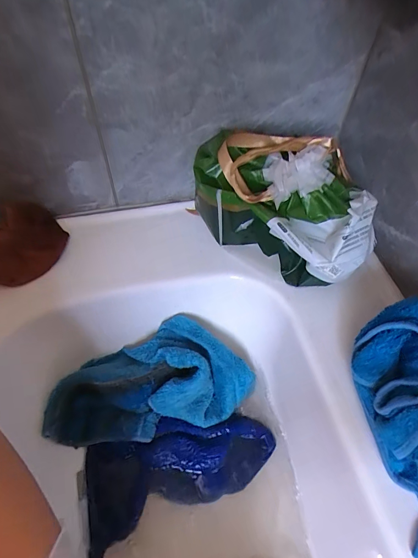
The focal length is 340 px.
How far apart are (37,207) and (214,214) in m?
0.203

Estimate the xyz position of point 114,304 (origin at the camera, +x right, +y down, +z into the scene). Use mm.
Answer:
(-101, 27, 365)

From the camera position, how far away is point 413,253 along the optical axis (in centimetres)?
33.3

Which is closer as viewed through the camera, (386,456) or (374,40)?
(386,456)

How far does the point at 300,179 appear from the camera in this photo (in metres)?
0.317

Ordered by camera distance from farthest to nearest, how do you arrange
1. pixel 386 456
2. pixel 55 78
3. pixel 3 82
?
pixel 55 78
pixel 3 82
pixel 386 456

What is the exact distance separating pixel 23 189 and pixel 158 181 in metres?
0.149

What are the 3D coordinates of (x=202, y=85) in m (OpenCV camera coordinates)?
(-0.007, -0.187, 0.329)

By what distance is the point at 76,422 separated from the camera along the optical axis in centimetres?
35.8

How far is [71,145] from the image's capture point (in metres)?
0.345

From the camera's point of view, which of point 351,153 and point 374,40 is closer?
point 374,40

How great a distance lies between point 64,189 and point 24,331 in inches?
6.44

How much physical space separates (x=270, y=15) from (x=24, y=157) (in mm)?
271

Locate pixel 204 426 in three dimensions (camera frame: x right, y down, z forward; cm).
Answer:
(-0.5, 16.2, 37.2)

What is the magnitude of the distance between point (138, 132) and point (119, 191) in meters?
0.081

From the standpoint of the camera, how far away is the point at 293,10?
301 mm

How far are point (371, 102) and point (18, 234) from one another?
0.394m

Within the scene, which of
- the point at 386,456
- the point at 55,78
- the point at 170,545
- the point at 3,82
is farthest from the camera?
the point at 55,78

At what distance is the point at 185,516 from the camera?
34.3 centimetres

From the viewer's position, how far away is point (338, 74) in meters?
0.352

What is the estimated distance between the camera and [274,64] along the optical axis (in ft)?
1.086

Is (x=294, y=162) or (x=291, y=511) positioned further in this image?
(x=291, y=511)

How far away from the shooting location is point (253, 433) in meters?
0.380
